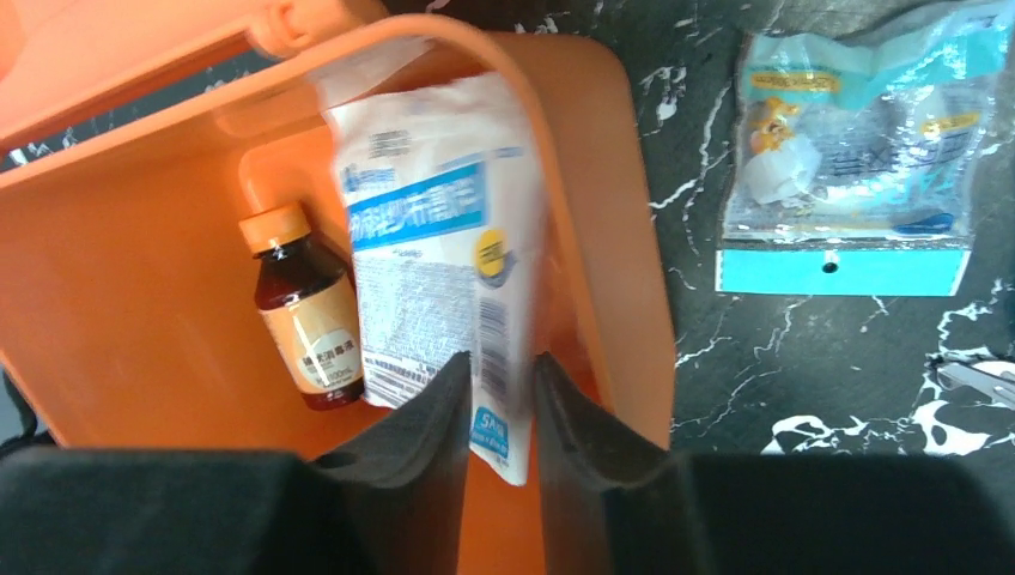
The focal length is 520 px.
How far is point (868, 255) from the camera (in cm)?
18.4
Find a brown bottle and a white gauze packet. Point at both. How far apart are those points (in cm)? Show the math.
Brown bottle: pixel (304, 298), depth ≈ 23.6 cm
White gauze packet: pixel (438, 174), depth ≈ 14.9 cm
Difference across the image ≈ 8.2 cm
Depth difference = 23.6 − 14.9 = 8.7 cm
Straight-line distance = √(difference across the image² + depth difference²) = √(8.2² + 8.7²) = 12.0 cm
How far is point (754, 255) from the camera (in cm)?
19.8
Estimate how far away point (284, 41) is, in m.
0.096
